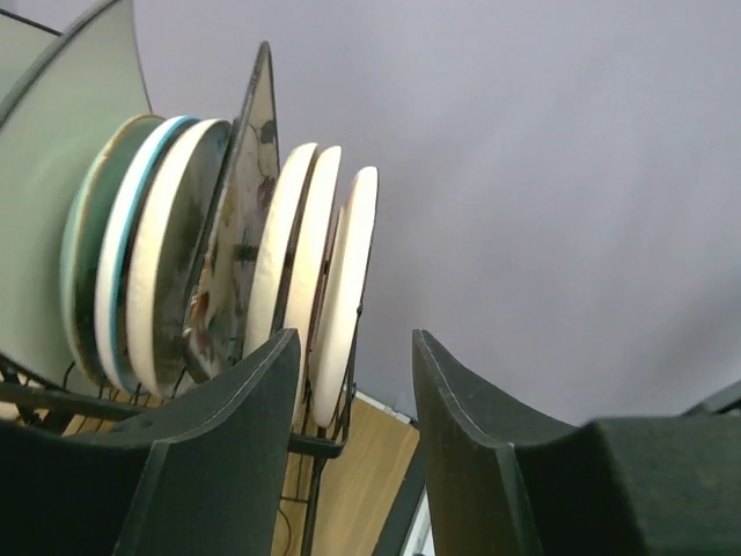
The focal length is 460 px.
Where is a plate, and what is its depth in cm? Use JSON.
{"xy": [183, 184], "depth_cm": 25.3}
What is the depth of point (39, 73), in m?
0.227
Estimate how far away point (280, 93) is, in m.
0.531
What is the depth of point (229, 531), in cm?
7.7
